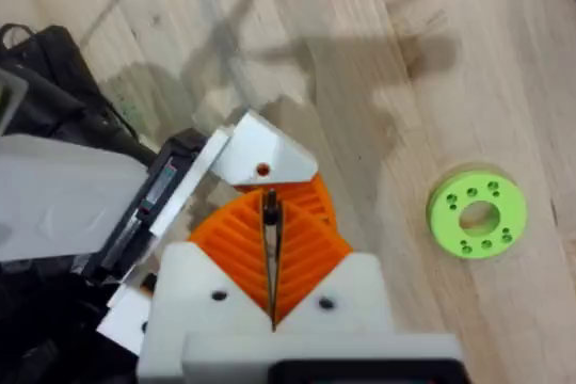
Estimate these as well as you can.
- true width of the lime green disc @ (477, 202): 3.5 in
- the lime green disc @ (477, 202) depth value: 15.3 in
